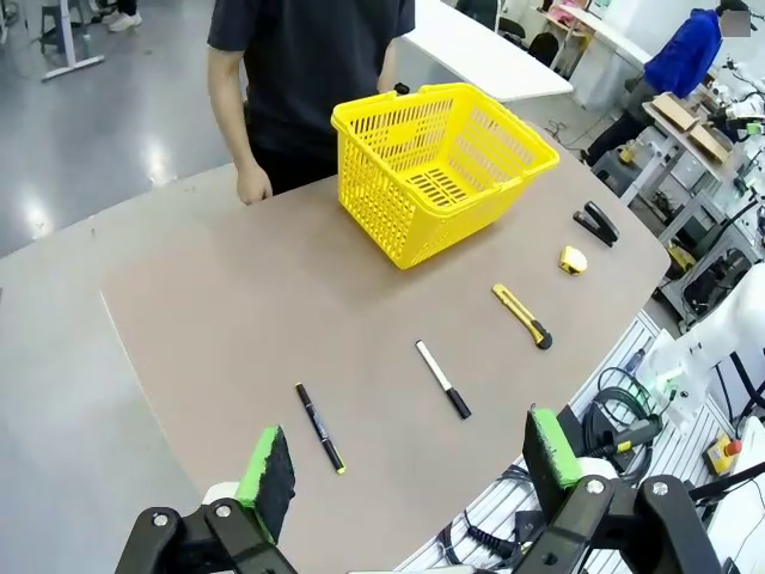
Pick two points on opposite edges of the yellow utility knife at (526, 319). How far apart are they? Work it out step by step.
True size: about 14.6 cm
Edge pixels: (497, 283), (549, 347)
Apparent size = sqrt((549 - 497)^2 + (347 - 283)^2) = 82 px
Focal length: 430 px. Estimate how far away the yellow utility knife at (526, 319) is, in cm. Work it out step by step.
Depth = focal length * true size / apparent size = 430 * 14.6 / 82 = 76.6 cm
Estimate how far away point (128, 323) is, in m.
0.55
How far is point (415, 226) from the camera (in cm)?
60.7
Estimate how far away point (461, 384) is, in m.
0.64
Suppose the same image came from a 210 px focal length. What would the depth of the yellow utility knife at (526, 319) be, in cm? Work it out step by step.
Depth = focal length * true size / apparent size = 210 * 14.6 / 82 = 37.4 cm
